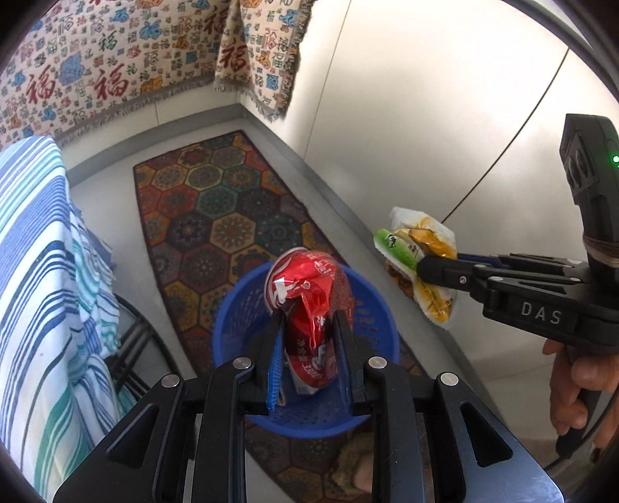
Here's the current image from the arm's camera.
1. Give me the range from the camera to the patterned rug @ (217, 217). Measure in centimeters. Round it. Return JSON.
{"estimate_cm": 66}
2. Now determine: the crushed red can @ (310, 294) or the spot at pixel (289, 448), which is farther from the camera? Return JSON.
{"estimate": "spot at pixel (289, 448)"}
3. Of the spot at pixel (183, 208) and the spot at pixel (388, 343), which sits deeper in the scene? Return JSON.
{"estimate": "spot at pixel (183, 208)"}
4. Note to self: check how much farther the spot at pixel (131, 139) is from the camera than the spot at pixel (425, 163). Measure in centimeters. Round it. Return JSON.
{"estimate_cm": 19}
5. The spot at pixel (186, 81) or the spot at pixel (148, 346), farther from camera? Return JSON.
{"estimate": "spot at pixel (186, 81)"}
